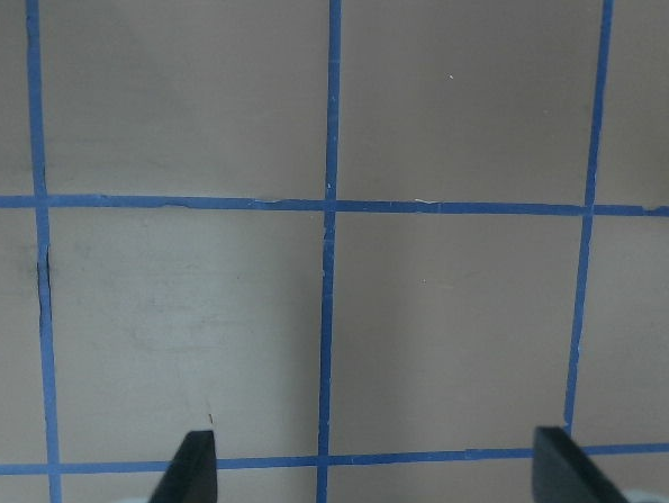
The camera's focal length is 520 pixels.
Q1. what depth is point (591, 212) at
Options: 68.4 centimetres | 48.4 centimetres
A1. 48.4 centimetres

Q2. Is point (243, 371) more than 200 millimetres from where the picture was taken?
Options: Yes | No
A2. Yes

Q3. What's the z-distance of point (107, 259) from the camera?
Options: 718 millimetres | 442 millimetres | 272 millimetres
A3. 442 millimetres

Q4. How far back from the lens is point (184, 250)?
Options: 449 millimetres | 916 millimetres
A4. 449 millimetres

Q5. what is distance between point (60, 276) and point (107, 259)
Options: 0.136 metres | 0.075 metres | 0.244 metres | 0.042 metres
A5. 0.042 metres

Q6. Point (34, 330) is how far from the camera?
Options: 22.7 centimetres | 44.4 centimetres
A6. 44.4 centimetres

